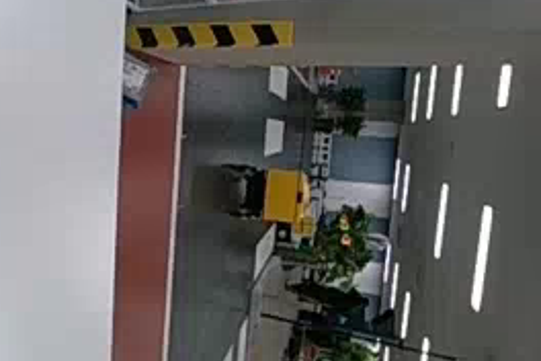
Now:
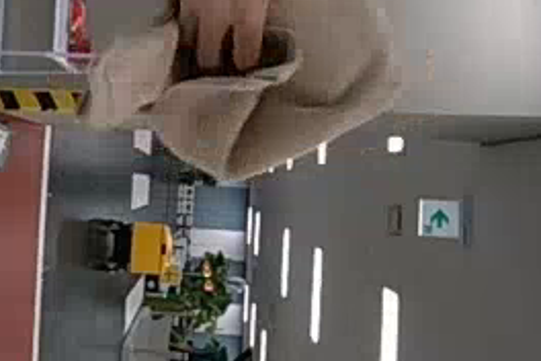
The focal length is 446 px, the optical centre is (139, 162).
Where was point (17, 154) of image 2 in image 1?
[154, 95]
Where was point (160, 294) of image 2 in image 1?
[292, 244]
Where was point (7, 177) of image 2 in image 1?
[144, 117]
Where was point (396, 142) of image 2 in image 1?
out of view
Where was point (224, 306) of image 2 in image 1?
[362, 263]
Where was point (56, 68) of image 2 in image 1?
[195, 0]
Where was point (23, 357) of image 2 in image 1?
[158, 291]
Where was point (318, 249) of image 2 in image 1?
[488, 208]
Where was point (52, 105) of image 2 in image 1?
[190, 40]
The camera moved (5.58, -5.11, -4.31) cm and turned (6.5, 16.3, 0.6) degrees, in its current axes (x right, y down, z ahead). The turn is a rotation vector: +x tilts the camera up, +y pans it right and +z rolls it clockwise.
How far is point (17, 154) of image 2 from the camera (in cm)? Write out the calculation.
Match in image 1: (154, 95)
Lens distortion: small
With the camera's turn undone = (154, 95) rotated by (-6.5, -16.3, -0.6) degrees = (25, 146)
Parallax in x = 25 - 17 = 8 px, too small to triangulate
Estimated depth ≈ 265.4 cm
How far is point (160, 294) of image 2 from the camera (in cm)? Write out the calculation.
Match in image 1: (292, 244)
Lens distortion: small
With the camera's turn undone = (292, 244) rotated by (-6.5, -16.3, -0.6) degrees = (163, 291)
Parallax in x = 163 - 160 = 3 px, too small to triangulate
Estimated depth ≈ 894.1 cm
